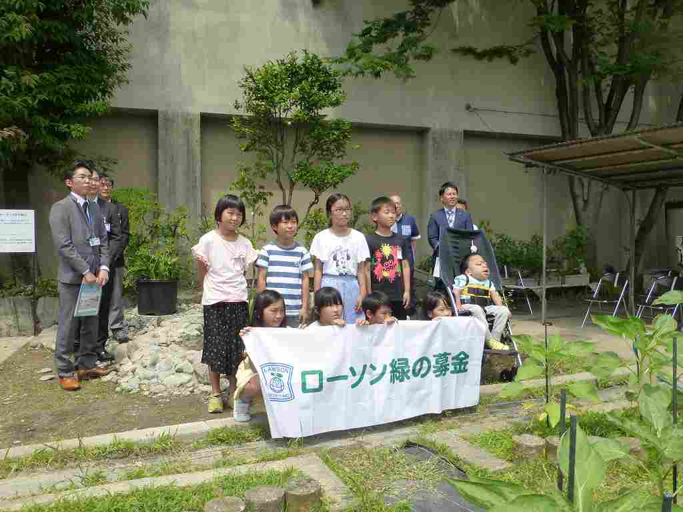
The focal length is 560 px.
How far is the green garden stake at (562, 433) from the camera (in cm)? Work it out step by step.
Edge pixels: (564, 388), (560, 490)
Real size ≈ 29.4 cm
Apparent size = √((564 − 560)² + (490 − 388)²) = 102 px
Distance from the camera = focal length × real size ÷ apparent size = 560 × 29.4 ÷ 102 = 161.4 cm
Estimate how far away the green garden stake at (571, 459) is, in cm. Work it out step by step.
Edge pixels: (573, 415), (569, 503)
Real size ≈ 19.0 cm
Apparent size = √((573 − 569)² + (503 − 415)²) = 88 px
Distance from the camera = focal length × real size ÷ apparent size = 560 × 19.0 ÷ 88 = 120.9 cm
